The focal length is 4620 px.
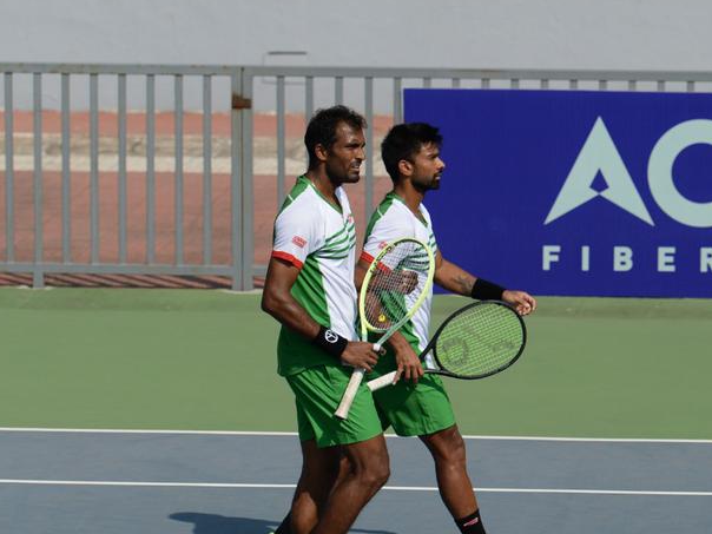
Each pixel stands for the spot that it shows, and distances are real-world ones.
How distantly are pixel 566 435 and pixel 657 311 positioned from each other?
9285 millimetres

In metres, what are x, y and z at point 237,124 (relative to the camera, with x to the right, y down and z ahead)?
(-0.92, -1.11, 35.98)

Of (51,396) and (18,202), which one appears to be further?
(18,202)

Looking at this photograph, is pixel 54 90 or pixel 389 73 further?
pixel 54 90

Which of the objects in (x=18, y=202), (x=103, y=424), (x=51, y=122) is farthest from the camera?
(x=51, y=122)

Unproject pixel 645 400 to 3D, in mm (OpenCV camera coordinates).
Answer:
(1752, 806, 27959)

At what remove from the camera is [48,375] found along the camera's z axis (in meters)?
29.5

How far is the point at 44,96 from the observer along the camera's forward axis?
59234 mm

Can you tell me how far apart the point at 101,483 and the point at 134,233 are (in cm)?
2157

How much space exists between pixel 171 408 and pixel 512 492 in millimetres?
5133

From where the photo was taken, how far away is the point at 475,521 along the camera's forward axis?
18719 mm

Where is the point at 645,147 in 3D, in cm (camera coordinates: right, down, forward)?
(216, -89, 3447)

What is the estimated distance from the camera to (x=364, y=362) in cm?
1702

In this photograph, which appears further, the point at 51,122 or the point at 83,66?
the point at 51,122

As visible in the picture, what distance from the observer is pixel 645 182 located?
34464 millimetres

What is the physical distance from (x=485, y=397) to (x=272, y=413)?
1.76 m

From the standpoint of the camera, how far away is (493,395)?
28.3 meters

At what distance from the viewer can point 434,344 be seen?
59.0ft

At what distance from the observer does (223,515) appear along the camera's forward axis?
21340 mm

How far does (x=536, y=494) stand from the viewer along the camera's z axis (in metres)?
22.3

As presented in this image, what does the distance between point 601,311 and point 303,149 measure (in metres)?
16.8

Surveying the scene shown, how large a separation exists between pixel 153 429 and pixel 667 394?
157 inches

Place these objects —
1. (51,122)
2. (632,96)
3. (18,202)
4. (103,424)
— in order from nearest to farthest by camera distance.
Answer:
1. (103,424)
2. (632,96)
3. (18,202)
4. (51,122)
